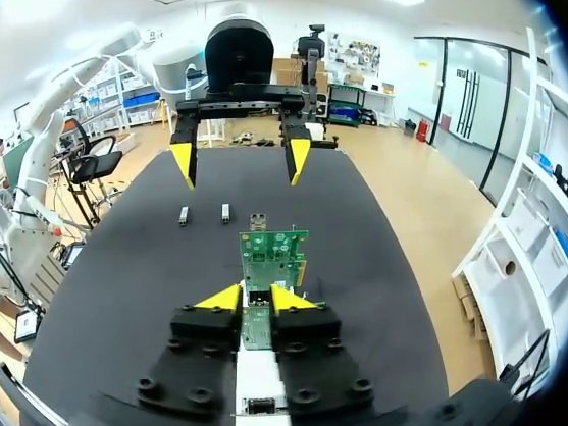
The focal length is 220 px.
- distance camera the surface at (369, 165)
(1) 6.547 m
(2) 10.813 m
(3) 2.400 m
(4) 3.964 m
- 3
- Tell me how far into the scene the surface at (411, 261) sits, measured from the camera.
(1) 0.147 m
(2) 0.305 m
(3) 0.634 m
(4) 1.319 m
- 4
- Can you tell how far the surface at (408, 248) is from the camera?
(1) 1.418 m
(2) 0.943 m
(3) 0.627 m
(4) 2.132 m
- 1
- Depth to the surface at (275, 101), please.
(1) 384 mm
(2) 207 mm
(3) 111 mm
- 2
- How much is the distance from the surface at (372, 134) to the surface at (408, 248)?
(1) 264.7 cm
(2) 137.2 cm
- 1
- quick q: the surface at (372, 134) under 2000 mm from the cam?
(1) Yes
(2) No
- 2
